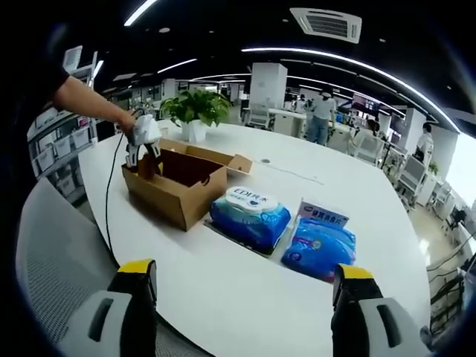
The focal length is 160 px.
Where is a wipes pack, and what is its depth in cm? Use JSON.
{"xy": [248, 216], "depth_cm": 27.5}
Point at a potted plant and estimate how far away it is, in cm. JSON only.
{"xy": [198, 108], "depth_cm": 68.9}
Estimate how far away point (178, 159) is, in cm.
43.4
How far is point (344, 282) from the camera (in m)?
0.071
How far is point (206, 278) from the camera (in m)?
0.224
